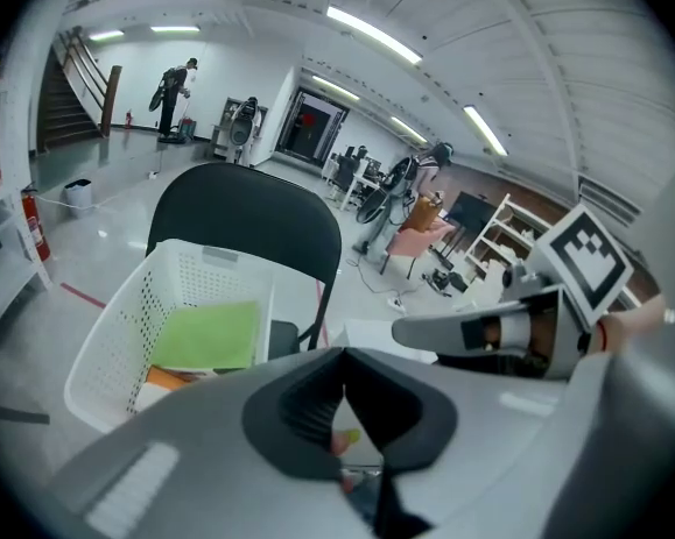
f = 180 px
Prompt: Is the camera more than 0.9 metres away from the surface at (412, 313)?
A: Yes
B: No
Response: A

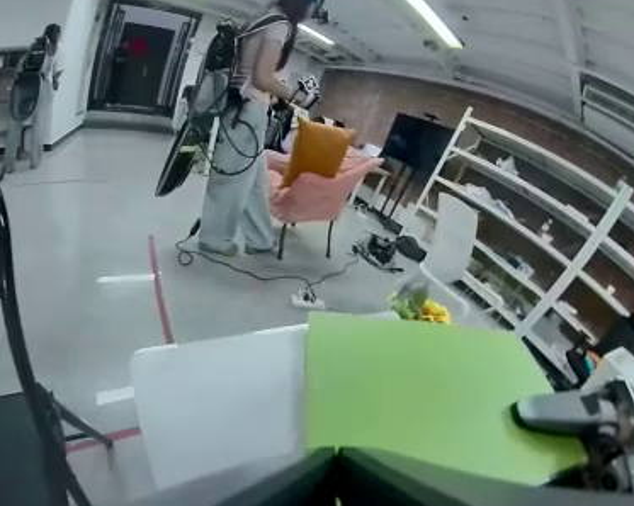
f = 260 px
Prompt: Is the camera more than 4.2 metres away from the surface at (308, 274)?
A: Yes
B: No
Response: B

